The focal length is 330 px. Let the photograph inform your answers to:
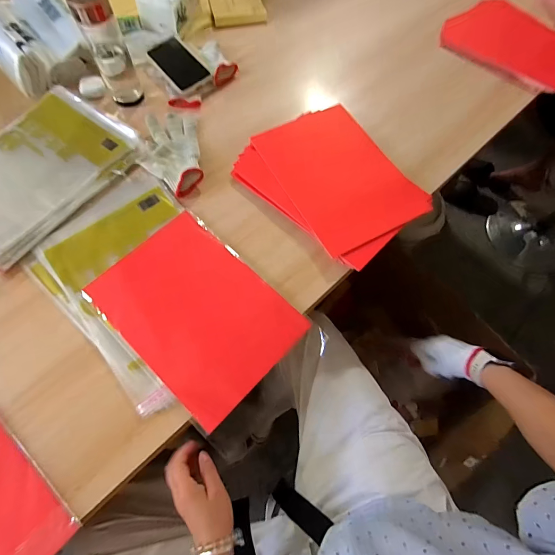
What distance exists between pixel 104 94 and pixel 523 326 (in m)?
1.689

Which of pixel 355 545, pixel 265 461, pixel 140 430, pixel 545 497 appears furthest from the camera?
pixel 265 461

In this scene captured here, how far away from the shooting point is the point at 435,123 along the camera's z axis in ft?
2.389

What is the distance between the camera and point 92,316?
19.63 inches

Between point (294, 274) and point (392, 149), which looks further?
point (392, 149)

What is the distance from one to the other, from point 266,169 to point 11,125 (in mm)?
506

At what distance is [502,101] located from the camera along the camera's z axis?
67.5cm

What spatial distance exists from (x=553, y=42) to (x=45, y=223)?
1119 millimetres

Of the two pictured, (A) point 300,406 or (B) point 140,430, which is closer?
(B) point 140,430

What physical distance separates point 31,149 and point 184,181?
304 millimetres

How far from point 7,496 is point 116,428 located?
0.135m

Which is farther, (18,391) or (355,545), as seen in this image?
(18,391)

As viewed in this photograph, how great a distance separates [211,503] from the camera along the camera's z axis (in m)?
0.396

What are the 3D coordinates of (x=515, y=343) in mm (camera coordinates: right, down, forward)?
(1042, 290, 1452)

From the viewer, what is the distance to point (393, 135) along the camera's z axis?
29.66 inches

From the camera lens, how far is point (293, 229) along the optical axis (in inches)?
21.99

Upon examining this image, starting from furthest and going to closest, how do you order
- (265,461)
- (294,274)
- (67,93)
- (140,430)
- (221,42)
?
(265,461) → (221,42) → (67,93) → (294,274) → (140,430)

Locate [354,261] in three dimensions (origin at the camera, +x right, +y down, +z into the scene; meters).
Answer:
(0.125, -0.025, 0.536)

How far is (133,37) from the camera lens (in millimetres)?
728

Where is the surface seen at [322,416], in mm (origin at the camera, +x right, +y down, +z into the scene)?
(73, 227, 541)

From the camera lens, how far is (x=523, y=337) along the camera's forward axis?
1.422 meters

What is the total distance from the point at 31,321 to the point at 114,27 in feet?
1.755

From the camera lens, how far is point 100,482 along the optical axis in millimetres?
417
